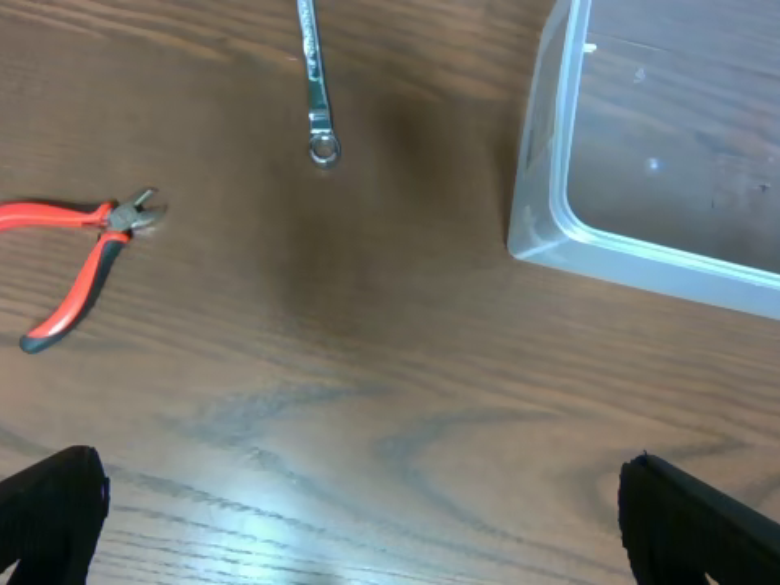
Looking at the image, does the silver wrench sit to the right of the end effector?
(1) Yes
(2) No
Answer:
2
How far should I advance the hand so its fingertips are level with the silver wrench?
(1) 25.6 cm
(2) 9.7 cm
(3) 15.8 cm
(4) 6.0 cm
Answer:
1
